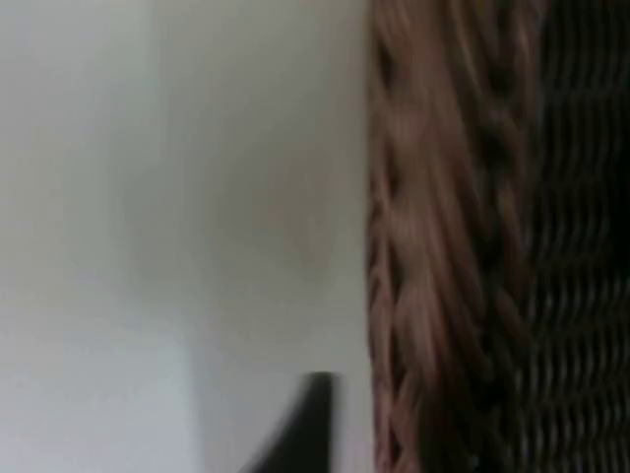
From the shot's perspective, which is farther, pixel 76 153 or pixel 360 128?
pixel 360 128

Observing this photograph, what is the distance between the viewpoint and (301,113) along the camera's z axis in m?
0.146

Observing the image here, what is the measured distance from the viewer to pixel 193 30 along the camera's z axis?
5.21 inches

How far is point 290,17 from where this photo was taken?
0.141 m

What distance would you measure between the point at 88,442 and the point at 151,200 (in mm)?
58

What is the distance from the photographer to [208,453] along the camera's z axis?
15.5 cm

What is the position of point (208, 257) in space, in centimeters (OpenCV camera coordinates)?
(-2.6, 0.2, 14.4)

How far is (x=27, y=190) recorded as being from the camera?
0.125 metres

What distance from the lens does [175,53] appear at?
132 mm

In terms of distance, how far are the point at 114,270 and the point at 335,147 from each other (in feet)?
0.200

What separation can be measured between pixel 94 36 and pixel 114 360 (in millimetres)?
71

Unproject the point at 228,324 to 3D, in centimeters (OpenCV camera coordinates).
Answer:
(-2.2, 1.9, 15.0)

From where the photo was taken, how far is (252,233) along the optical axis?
0.147m

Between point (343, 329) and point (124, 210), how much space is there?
6.6 cm

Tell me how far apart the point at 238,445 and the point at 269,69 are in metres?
0.095

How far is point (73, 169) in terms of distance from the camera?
0.128 metres

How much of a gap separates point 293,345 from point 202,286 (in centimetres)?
3.0

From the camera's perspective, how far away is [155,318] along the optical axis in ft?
0.465

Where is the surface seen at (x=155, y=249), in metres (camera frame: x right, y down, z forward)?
(-0.037, 0.001, 0.138)
